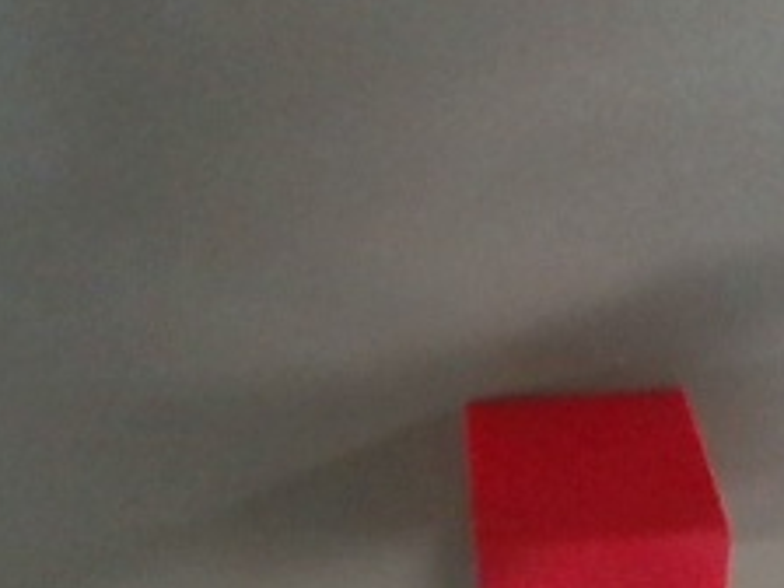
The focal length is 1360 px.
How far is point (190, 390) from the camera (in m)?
0.205
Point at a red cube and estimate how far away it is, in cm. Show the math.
Location: (603, 540)
Edge pixels: (482, 565), (730, 548)
Apparent span = sqrt((730 - 482)^2 + (565 - 548)^2) = 249 px
Real span: about 3.3 cm
Depth = focal length * real span / apparent span = 1360 * 3.3 / 249 = 18.0 cm
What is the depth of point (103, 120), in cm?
18.1
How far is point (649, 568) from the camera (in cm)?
18.3
